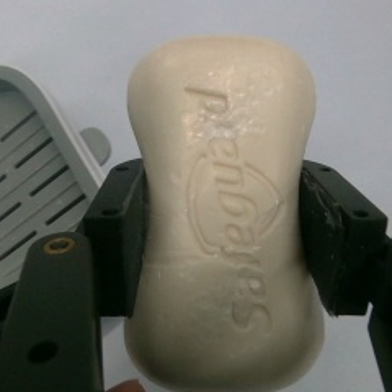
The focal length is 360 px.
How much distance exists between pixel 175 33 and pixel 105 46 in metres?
0.045

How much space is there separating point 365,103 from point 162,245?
0.188m

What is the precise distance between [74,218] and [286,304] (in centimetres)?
11.3

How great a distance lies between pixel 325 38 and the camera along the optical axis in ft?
0.734

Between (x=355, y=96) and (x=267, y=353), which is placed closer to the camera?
(x=267, y=353)

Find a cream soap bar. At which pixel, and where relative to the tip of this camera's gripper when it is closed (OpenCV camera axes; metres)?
[226,212], offset (0.001, 0.008, -0.031)

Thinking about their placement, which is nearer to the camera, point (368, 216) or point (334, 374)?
point (368, 216)

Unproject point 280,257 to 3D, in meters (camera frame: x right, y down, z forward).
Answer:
(0.019, 0.014, 0.078)

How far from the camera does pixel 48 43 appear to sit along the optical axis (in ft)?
0.722

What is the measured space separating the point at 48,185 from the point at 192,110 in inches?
4.43

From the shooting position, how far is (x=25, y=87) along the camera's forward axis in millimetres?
157

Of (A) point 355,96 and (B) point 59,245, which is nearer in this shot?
(B) point 59,245

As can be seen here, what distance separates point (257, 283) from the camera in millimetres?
76

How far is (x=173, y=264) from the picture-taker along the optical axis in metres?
0.077

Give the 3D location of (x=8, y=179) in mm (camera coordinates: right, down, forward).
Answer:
(-89, -8, 169)

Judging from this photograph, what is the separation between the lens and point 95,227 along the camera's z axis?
72 mm

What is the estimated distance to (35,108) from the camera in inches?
6.60

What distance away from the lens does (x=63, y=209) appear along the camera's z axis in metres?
0.163
